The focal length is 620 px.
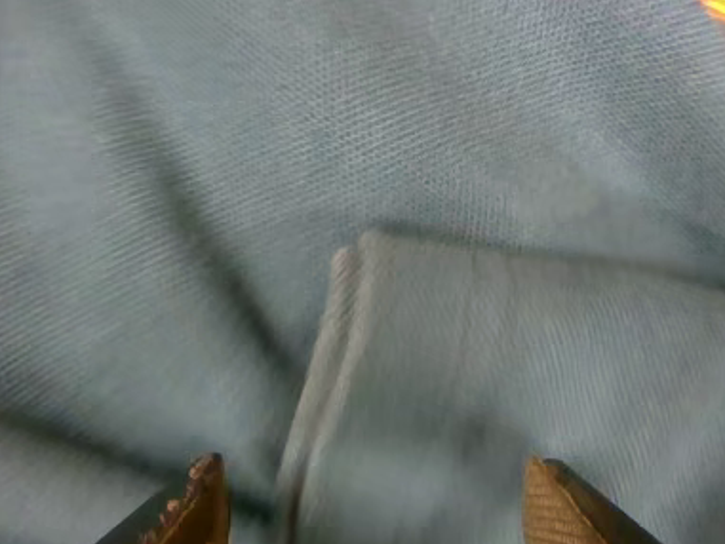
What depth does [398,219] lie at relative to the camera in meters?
0.12

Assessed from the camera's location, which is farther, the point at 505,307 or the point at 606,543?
the point at 505,307

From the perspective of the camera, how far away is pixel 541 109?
0.11 metres

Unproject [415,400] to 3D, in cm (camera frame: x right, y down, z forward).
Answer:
(1.0, 2.4, 11.8)

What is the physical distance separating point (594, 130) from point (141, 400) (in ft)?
0.33

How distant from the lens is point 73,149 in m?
0.11

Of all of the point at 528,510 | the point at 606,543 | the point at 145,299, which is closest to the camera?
the point at 606,543

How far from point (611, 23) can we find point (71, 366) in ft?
0.38

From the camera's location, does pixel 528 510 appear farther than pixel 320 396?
No

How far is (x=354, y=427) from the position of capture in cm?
11.9

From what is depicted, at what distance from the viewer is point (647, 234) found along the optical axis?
4.73 inches

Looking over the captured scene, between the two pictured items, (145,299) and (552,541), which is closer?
(552,541)

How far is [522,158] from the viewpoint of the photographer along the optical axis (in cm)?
11.6

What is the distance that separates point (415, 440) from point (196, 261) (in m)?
0.05

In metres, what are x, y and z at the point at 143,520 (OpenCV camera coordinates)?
(-0.025, 0.028, 0.071)

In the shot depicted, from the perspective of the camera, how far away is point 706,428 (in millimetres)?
121

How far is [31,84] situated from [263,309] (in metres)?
0.06

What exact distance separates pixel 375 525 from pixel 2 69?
0.11 metres

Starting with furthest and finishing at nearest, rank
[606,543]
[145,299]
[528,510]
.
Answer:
[145,299] → [528,510] → [606,543]

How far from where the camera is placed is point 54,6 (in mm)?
109

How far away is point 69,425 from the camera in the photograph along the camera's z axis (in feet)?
0.38

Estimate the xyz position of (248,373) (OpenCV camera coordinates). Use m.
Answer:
(-0.022, 0.019, 0.119)

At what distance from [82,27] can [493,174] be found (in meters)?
0.08
